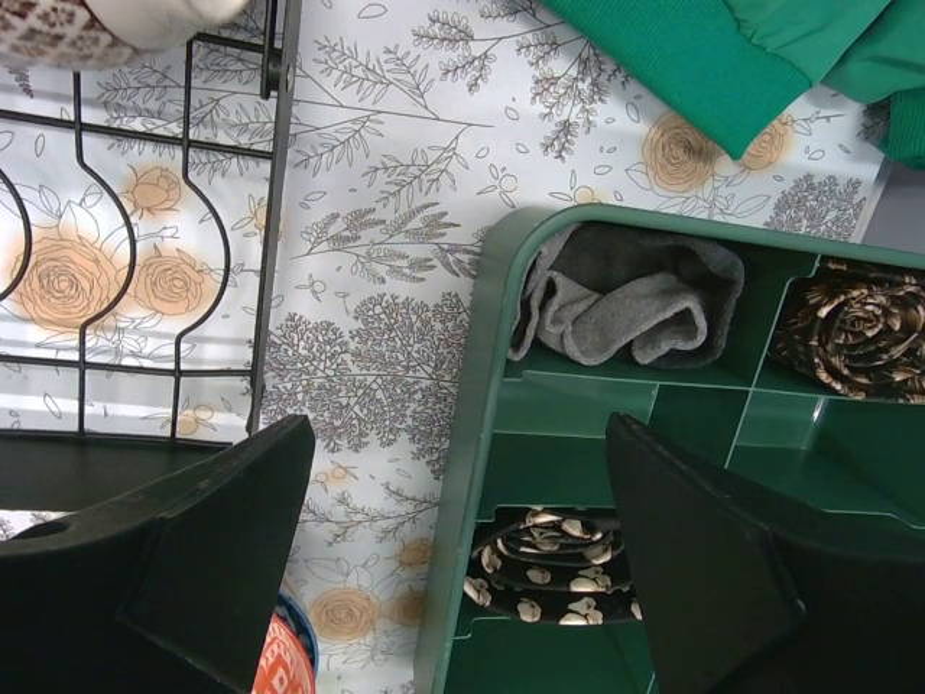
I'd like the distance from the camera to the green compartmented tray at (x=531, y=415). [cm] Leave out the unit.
29.6
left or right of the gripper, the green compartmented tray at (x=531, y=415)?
right
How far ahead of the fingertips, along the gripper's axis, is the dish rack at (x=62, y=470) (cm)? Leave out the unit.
2.8
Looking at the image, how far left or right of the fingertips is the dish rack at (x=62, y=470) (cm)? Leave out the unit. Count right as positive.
-16.1
